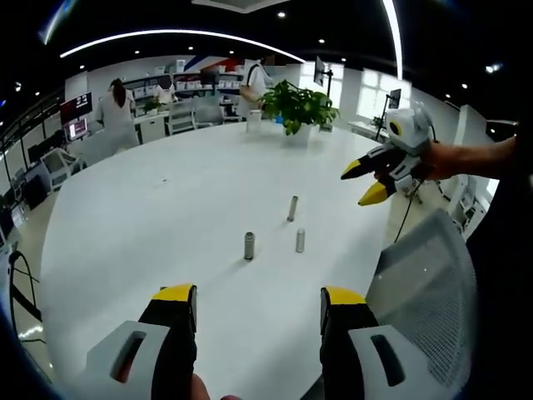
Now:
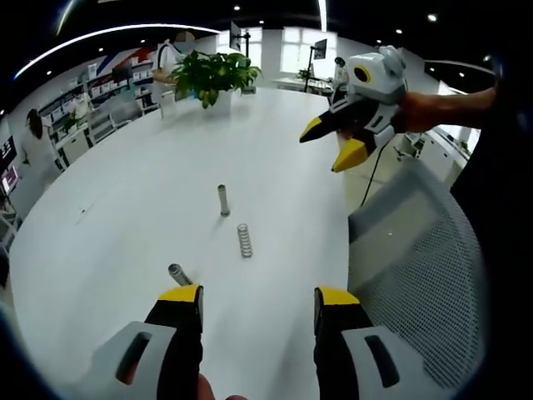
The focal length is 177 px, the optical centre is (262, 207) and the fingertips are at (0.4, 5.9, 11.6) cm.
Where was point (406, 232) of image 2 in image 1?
[424, 273]
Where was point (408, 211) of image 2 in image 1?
[426, 251]
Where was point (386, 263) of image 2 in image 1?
[405, 299]
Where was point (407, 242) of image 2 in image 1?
[423, 282]
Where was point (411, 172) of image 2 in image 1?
[436, 219]
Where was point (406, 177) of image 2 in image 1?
[431, 223]
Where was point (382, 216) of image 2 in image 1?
[406, 253]
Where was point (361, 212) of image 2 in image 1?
[392, 248]
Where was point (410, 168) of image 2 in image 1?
[435, 216]
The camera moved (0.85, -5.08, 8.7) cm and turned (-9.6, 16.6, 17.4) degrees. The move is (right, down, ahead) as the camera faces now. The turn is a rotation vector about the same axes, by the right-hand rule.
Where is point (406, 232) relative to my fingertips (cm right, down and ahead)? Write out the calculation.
In image 1: (424, 273)
Lens distortion: too large to triangulate
Estimated depth ≈ 19.1 cm
Right of the camera ≈ 21.0 cm
Down from the camera ≈ 3.6 cm
Offset = (right, down, depth) - fingertips = (21.0, 3.6, 19.1) - (0.4, 5.9, 11.6) = (20.6, -2.3, 7.5) cm
Would the fingertips close on that exact spot? no
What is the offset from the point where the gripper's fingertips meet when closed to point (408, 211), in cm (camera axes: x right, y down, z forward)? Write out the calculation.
In image 1: (426, 251)
Lens distortion: too large to triangulate
Estimated depth ≈ 19.7 cm
Right of the camera ≈ 21.8 cm
Down from the camera ≈ 0.5 cm
Offset = (right, down, depth) - fingertips = (21.8, 0.5, 19.7) - (0.4, 5.9, 11.6) = (21.4, -5.4, 8.1) cm
Would the fingertips close on that exact spot? no
